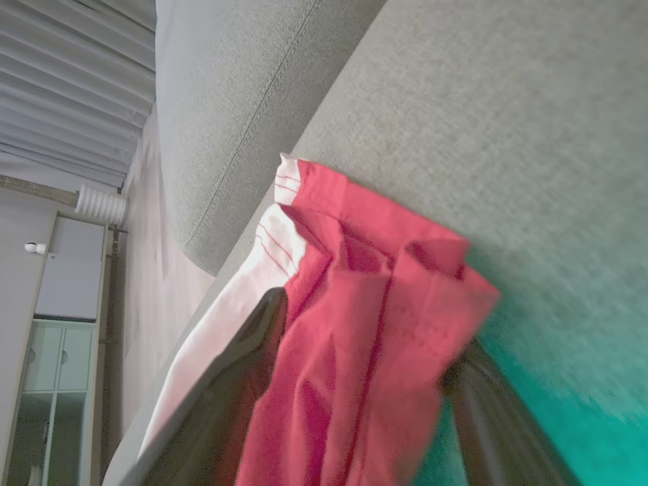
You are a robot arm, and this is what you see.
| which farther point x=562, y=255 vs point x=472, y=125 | Point x=472, y=125. |
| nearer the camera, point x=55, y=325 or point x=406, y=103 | Point x=406, y=103. |
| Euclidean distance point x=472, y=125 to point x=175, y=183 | 45 cm. |
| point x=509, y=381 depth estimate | 7 cm. |
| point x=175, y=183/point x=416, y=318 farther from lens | Point x=175, y=183. |
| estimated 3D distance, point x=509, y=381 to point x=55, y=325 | 256 cm. |
